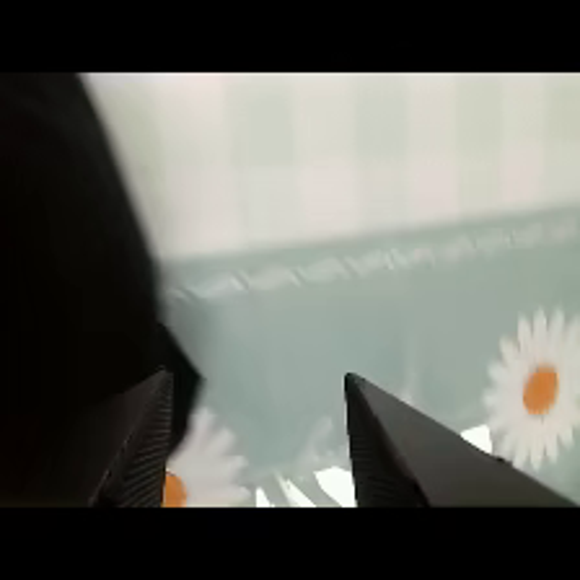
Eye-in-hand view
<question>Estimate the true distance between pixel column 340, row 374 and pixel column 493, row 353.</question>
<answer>12.6 centimeters</answer>
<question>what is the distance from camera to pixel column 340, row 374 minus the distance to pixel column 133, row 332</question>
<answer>6.6 centimeters</answer>
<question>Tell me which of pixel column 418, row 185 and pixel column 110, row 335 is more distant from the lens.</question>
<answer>pixel column 418, row 185</answer>
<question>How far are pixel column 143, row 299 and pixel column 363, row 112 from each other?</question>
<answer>16.2 centimeters</answer>
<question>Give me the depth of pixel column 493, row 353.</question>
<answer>44.2 centimeters</answer>
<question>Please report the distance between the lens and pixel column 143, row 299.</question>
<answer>32.2 centimeters</answer>
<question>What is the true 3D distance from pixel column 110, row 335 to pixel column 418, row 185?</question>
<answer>20.5 centimeters</answer>
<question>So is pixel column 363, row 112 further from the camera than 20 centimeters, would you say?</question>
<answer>yes</answer>
